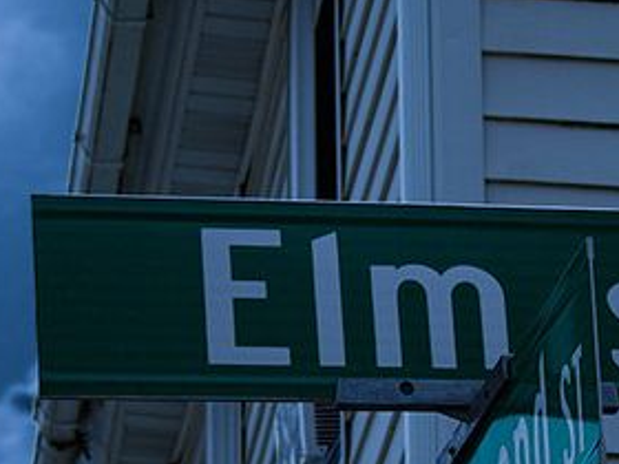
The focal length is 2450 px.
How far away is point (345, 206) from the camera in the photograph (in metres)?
4.10

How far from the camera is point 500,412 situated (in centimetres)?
380

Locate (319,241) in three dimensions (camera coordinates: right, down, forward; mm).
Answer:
(17, 17, 4067)

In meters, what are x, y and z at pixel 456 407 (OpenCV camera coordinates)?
(0.24, 0.28, 3.95)

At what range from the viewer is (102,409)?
11937 mm

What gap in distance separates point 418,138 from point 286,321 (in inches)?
88.1

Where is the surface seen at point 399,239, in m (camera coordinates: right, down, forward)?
(0.15, 0.01, 4.06)

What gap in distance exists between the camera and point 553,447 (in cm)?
352

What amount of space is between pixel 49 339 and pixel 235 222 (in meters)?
0.37

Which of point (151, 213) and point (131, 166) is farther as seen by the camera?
point (131, 166)

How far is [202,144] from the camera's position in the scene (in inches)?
408

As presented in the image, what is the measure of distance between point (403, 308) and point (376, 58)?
3.01m

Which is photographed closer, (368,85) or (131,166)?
(368,85)

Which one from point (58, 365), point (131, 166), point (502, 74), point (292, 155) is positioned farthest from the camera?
point (131, 166)

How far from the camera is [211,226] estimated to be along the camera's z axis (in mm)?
4092

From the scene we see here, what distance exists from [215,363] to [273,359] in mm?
93

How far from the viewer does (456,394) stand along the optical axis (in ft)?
12.9

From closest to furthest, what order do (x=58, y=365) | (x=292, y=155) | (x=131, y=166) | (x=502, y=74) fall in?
1. (x=58, y=365)
2. (x=502, y=74)
3. (x=292, y=155)
4. (x=131, y=166)

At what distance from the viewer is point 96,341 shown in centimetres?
396

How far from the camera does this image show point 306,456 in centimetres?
774

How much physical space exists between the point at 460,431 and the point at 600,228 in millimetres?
425

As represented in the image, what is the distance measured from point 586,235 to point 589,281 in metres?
0.51
